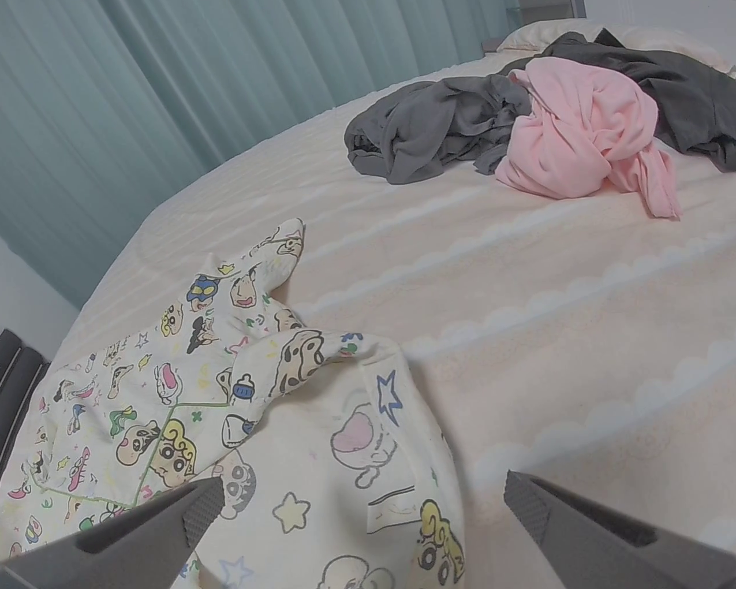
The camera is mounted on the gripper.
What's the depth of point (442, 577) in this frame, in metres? It's about 0.08 metres away.
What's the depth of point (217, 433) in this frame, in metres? It's about 0.18 metres away.
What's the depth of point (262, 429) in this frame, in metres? It's about 0.18 metres away.
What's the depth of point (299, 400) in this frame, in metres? It's about 0.18 metres away.
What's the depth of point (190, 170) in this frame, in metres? It's about 1.33 metres away.
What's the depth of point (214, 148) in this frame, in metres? It's about 1.29 metres away.
